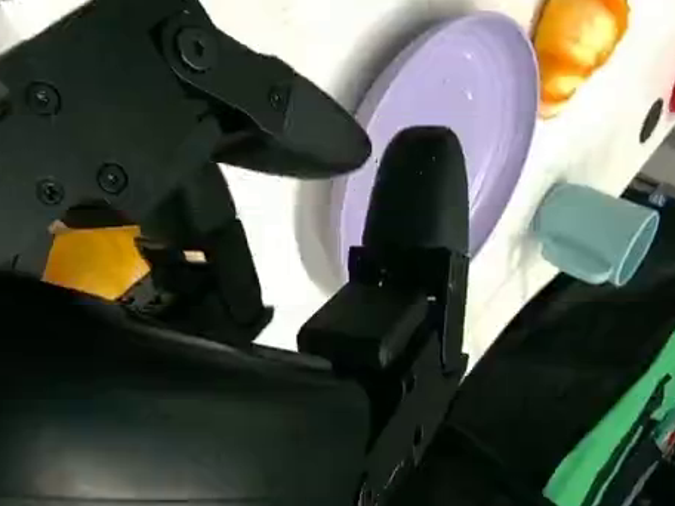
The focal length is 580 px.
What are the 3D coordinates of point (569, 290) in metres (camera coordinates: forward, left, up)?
(1.089, -0.446, -0.073)

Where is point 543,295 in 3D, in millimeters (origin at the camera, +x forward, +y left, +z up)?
(1096, -399, -82)

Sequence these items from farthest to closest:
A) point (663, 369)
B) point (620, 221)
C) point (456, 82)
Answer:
point (663, 369), point (620, 221), point (456, 82)

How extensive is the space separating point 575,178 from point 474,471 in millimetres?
543

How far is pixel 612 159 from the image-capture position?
652 millimetres

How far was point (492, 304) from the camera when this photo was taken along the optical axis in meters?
0.578

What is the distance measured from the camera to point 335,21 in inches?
10.69

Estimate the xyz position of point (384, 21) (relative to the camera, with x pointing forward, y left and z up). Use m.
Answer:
(0.294, -0.024, 0.118)

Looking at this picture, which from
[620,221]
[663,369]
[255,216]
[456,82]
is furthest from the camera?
[663,369]

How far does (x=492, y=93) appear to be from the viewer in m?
0.386

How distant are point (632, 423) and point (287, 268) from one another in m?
1.010

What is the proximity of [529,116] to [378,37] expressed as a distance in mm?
155

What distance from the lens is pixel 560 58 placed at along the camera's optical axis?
39.8 cm

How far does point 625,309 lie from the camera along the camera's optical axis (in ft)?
3.381

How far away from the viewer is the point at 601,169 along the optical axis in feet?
2.106

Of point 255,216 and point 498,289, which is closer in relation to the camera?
point 255,216

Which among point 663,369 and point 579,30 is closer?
point 579,30

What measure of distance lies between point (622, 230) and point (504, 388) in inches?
22.24

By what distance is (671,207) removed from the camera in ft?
3.767

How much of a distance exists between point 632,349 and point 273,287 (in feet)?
2.856

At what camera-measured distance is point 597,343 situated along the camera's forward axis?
3.291 feet

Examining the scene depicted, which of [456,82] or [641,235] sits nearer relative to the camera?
[456,82]

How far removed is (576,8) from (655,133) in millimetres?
435
